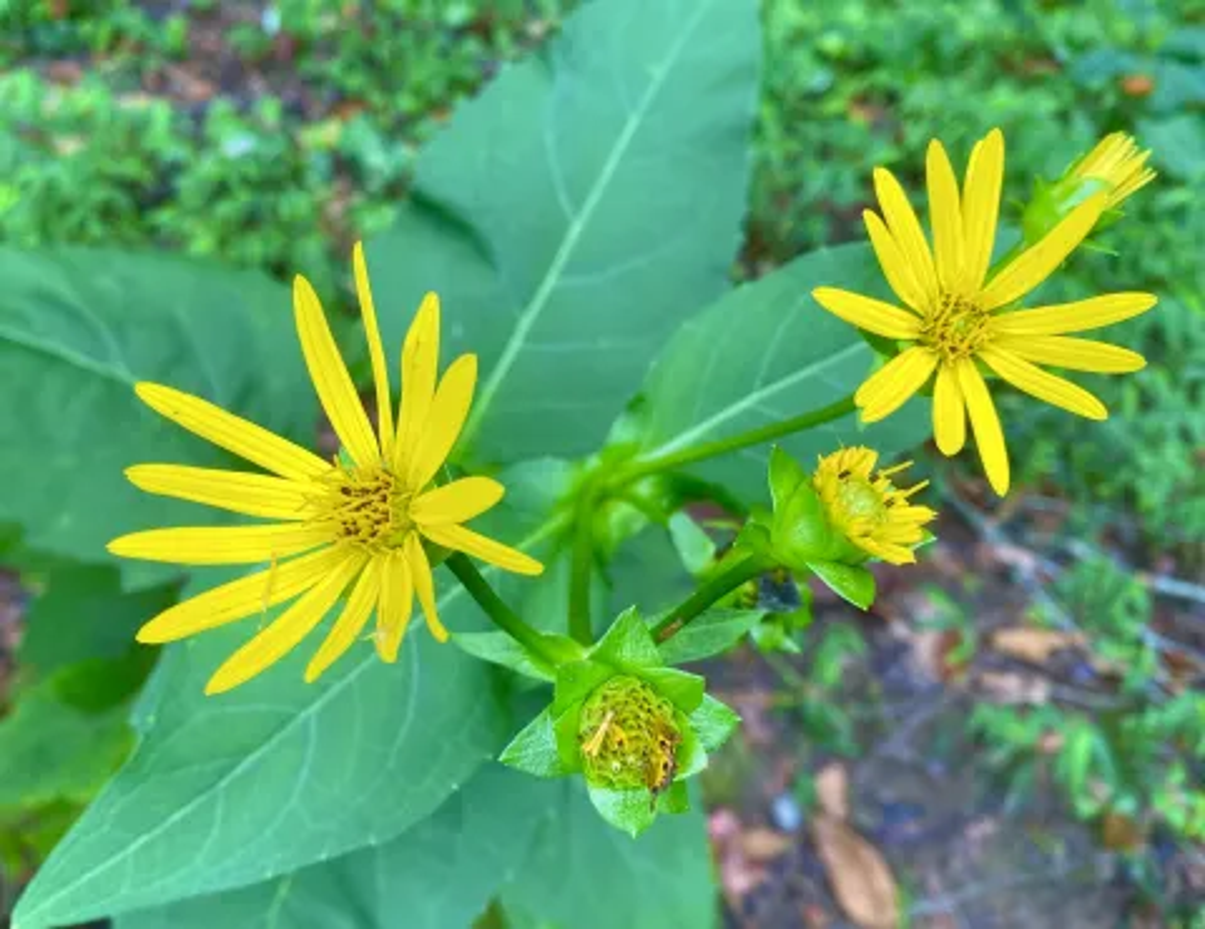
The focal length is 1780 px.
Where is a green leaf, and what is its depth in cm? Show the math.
Position in the image: (771, 372)
Edge pixels: (643, 438), (884, 295)
Apparent size = √((884 − 643)² + (438 − 295)²) = 280 px
Real size ≈ 5.3 cm
Distance from the camera = focal length × real size / apparent size = 1780 × 5.3 / 280 = 33.7 cm
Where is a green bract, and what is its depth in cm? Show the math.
Position in the image: (626, 729)
Edge pixels: (503, 754), (726, 706)
Apparent size = √((726 − 503)² + (754 − 706)²) = 228 px
Real size ≈ 3.3 cm
Distance from the camera = focal length × real size / apparent size = 1780 × 3.3 / 228 = 25.8 cm
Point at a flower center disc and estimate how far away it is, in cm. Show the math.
Position in the image: (367, 508)
Edge pixels: (330, 483), (407, 531)
Apparent size = √((407 − 330)² + (531 − 483)²) = 91 px
Real size ≈ 1.4 cm
Distance from the camera = focal length × real size / apparent size = 1780 × 1.4 / 91 = 27.4 cm
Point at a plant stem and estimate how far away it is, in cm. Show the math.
Position in the image: (734, 443)
Edge pixels: (611, 480), (852, 405)
Apparent size = √((852 − 611)² + (480 − 405)²) = 252 px
Real size ≈ 4.1 cm
Distance from the camera = focal length × real size / apparent size = 1780 × 4.1 / 252 = 29.0 cm
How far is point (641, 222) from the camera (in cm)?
36.9
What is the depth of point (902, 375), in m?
0.28
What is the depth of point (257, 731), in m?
0.29
